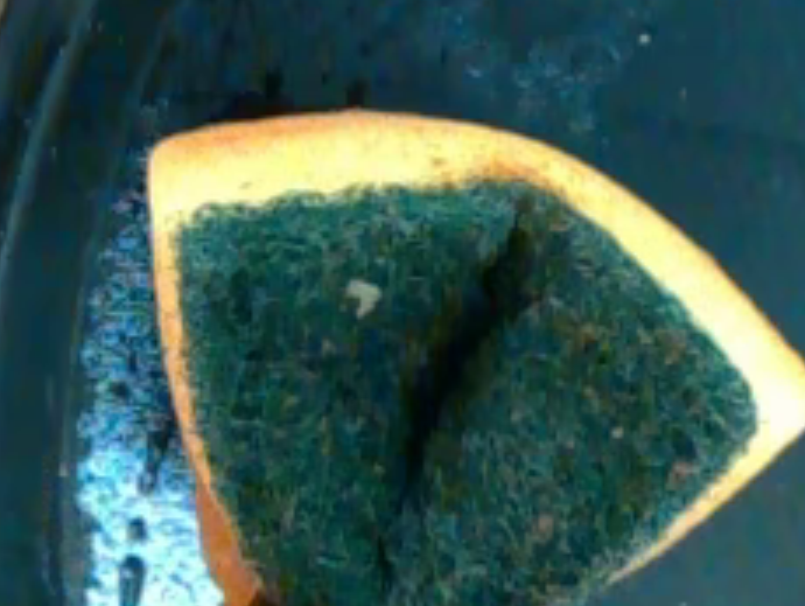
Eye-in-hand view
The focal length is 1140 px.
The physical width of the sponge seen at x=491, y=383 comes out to 0.044 m.
